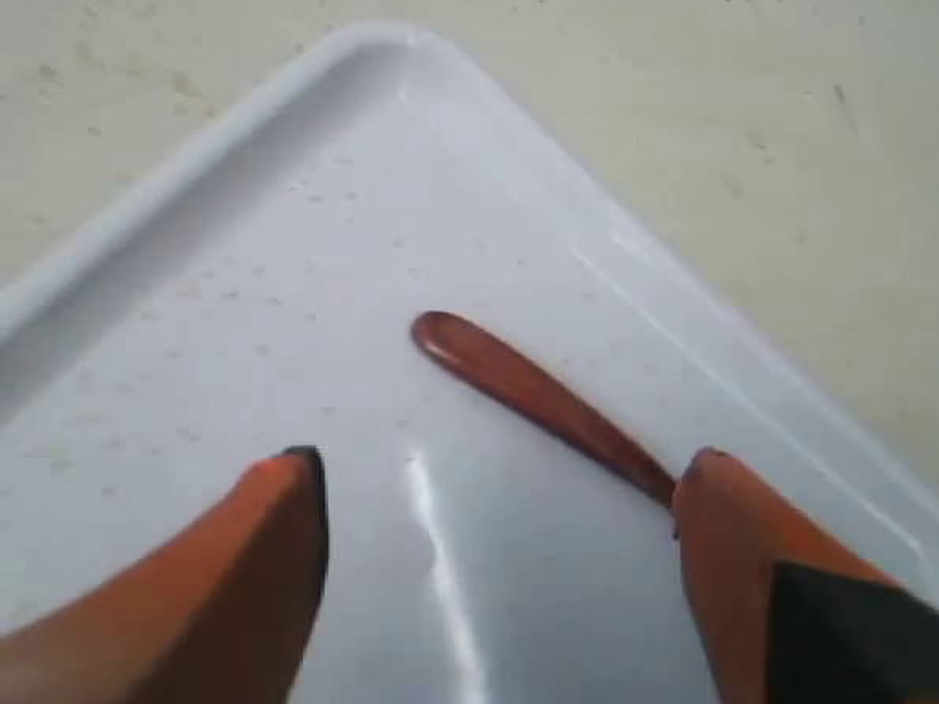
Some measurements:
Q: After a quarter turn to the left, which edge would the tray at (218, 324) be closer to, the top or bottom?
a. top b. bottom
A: b
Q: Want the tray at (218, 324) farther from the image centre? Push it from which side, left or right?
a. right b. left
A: a
